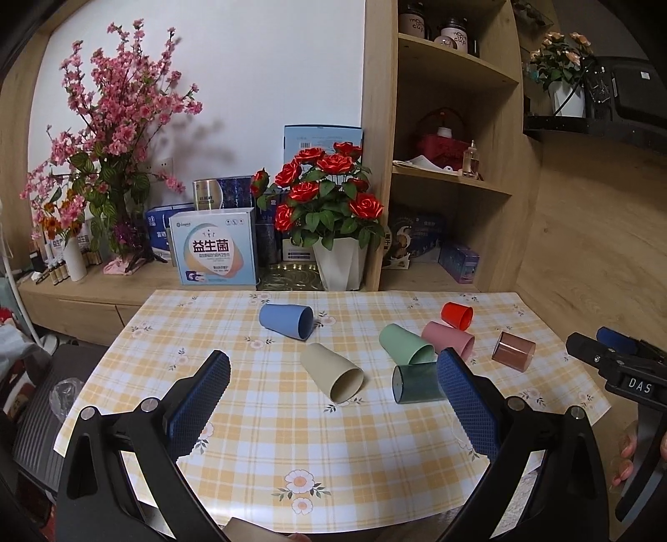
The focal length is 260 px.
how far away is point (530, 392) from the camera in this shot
37.5cm

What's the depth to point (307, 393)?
40.8cm

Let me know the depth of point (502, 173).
63.8cm

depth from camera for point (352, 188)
53.8cm

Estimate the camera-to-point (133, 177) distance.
72.3cm

